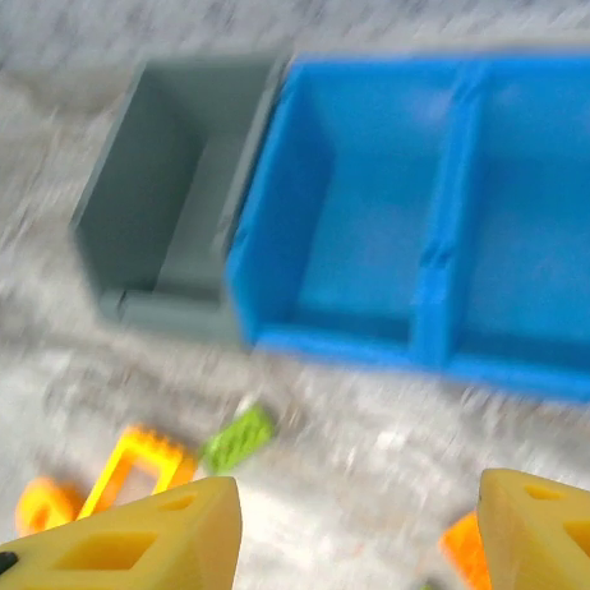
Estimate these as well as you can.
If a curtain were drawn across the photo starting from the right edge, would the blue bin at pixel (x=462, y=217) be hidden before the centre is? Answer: yes
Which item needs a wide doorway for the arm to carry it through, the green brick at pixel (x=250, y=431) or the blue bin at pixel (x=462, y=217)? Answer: the blue bin
